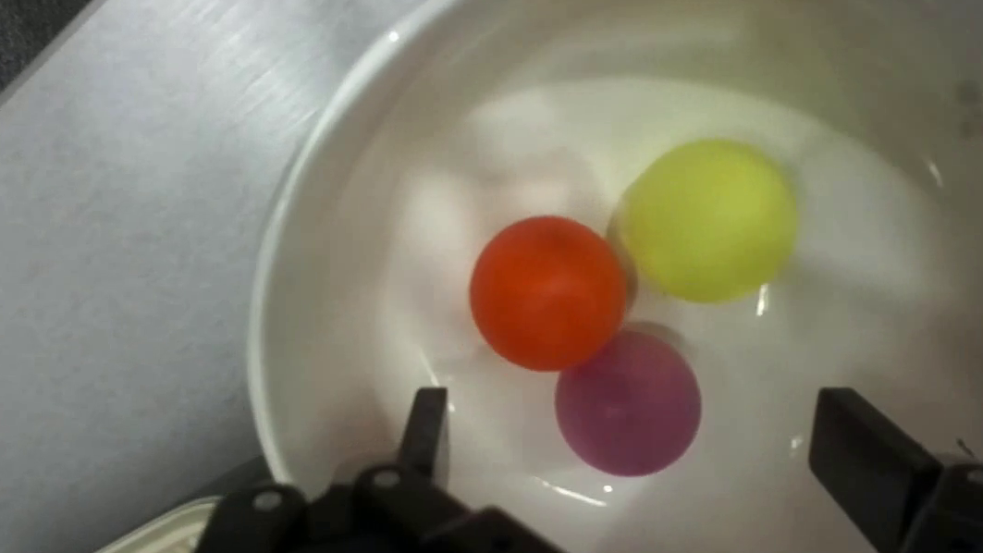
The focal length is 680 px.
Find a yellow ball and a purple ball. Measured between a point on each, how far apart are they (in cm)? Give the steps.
Yellow ball: pixel (706, 220), depth ~ 15.8 cm
Purple ball: pixel (628, 404), depth ~ 18.3 cm
Gap in the image plane ~ 4.8 cm
Depth gap = 18.3 - 15.8 = 2.5 cm
Total distance = sqrt(gap in the image plane**2 + depth gap**2) = sqrt(4.8**2 + 2.5**2) = 5.4 cm
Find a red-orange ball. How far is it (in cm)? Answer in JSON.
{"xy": [549, 294], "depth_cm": 16.0}
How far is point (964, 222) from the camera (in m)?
0.168
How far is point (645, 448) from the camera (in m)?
0.183
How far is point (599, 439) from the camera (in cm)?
18.6
